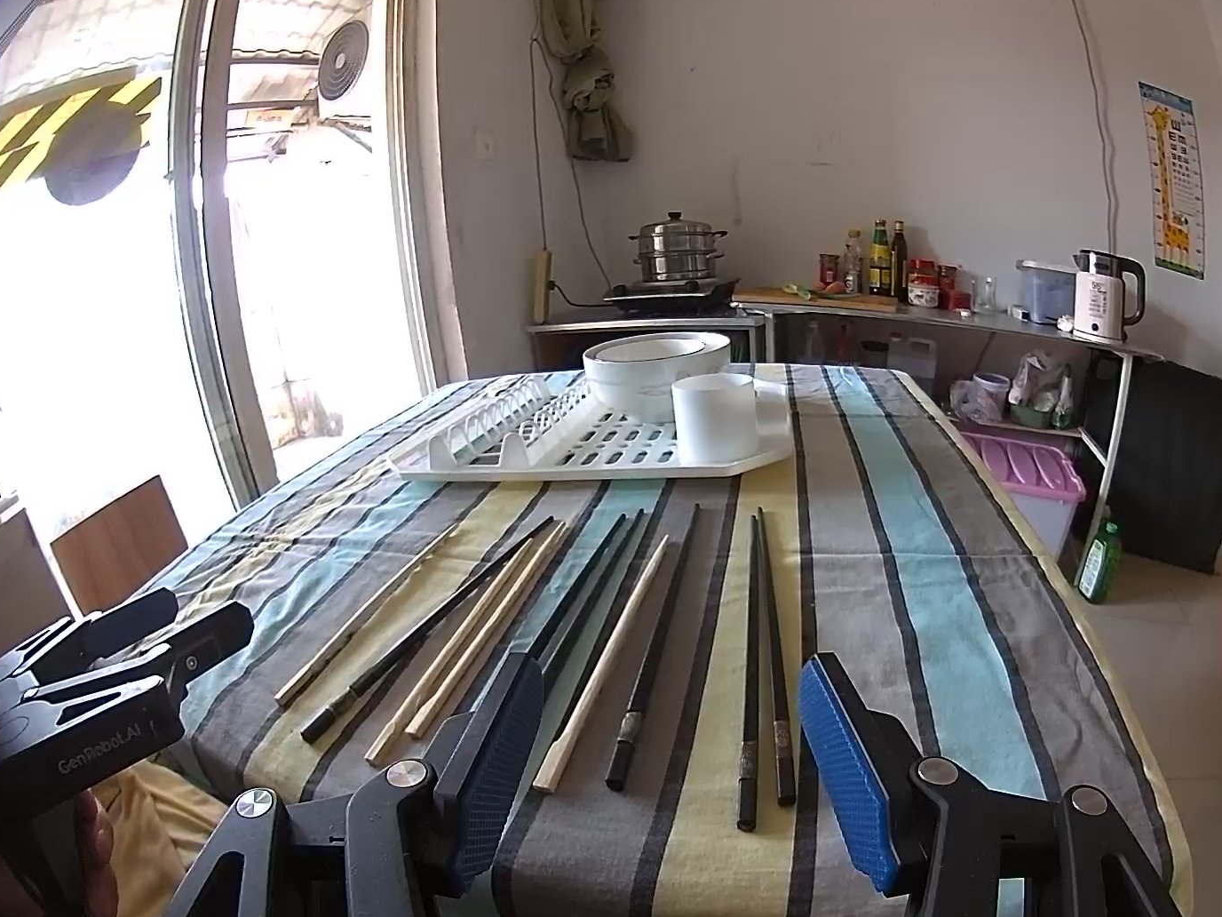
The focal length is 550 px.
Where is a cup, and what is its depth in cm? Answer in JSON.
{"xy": [717, 426], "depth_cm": 42.1}
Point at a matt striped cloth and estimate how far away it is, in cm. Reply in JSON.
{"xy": [904, 567], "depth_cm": 30.7}
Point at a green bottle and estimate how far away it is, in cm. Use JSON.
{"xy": [1097, 570], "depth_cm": 118.5}
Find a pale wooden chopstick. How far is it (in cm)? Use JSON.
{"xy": [559, 752], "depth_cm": 20.5}
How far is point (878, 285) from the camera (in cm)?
151.5
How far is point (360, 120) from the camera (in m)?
1.722
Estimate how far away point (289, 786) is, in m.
0.182
